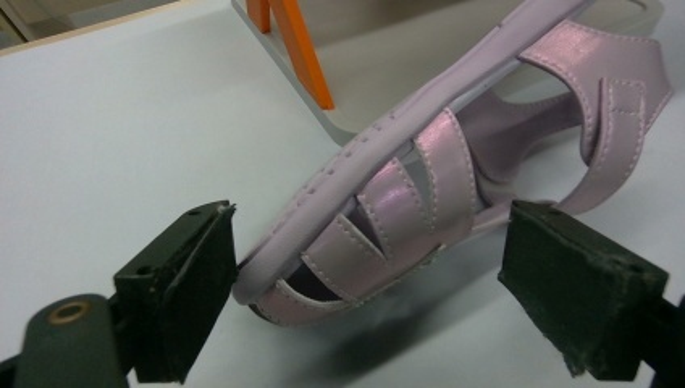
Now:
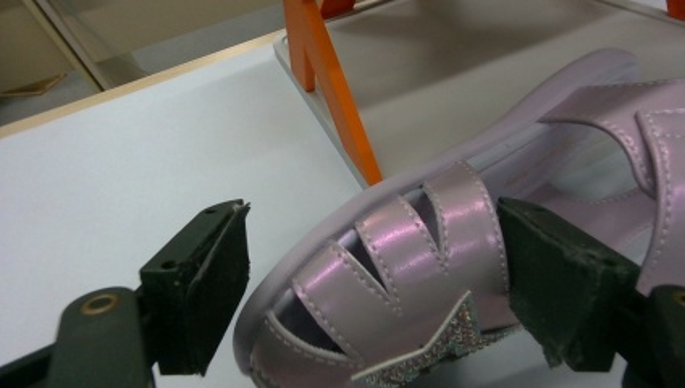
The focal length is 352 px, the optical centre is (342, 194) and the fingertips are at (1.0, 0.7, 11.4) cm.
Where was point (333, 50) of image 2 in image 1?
out of view
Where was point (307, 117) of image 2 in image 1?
[262, 56]
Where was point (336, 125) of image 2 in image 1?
[291, 58]
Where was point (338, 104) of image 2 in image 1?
[294, 39]
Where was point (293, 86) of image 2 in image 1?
[248, 30]
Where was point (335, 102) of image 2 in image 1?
[291, 38]
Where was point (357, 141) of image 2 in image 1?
[312, 72]
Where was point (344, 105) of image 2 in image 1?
[300, 40]
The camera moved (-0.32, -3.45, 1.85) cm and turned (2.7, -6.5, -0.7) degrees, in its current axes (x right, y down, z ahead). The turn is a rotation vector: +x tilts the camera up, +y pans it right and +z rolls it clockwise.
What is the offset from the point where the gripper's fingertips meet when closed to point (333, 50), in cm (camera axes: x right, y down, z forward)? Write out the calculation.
Same point in image 1: out of view, so can't triangulate
Depth ≈ 16.2 cm
Right of the camera = (x − centre x) × depth / focal length = (333 − 342) × 16.2 / 352 = -0.4 cm
Down from the camera = (y − centre y) × depth / focal length = (50 − 194) × 16.2 / 352 = -6.6 cm
Offset = (right, down, depth) − fingertips = (-0.4, -6.6, 16.2) − (1.0, 0.7, 11.4) = (-1.4, -7.3, 4.8) cm
Would the fingertips close on that exact spot? no
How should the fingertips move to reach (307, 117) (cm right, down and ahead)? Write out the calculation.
Same point in image 1: (262, 56)
Lens distortion: small
With the camera's turn undone = (262, 56) rotated by (-2.7, 6.5, 0.7) degrees = (306, 76)
Shift in y = 76 − 117 = -41 px
Pixels from centre = 76 − 194 = -118 px
Depth = (focal length × move down − pixels from centre × move ahead) / shift = (352 × (-3.45) − (-118) × 1.85) / (-41) = (-1214.4 − (-218.3)) / (-41) = -996.1 / (-41) = 24.3 cm
Right of the camera = (x − centre x) × depth / focal length = (307 − 342) × 24.3 / 352 = -2.4 cm
Down from the camera = (y − centre y) × depth / focal length = (117 − 194) × 24.3 / 352 = -5.3 cm
Offset = (right, down, depth) − fingertips = (-2.4, -5.3, 24.3) − (1.0, 0.7, 11.4) = (-3.4, -6.0, 12.9) cm
Would the fingertips close on that exact spot? no
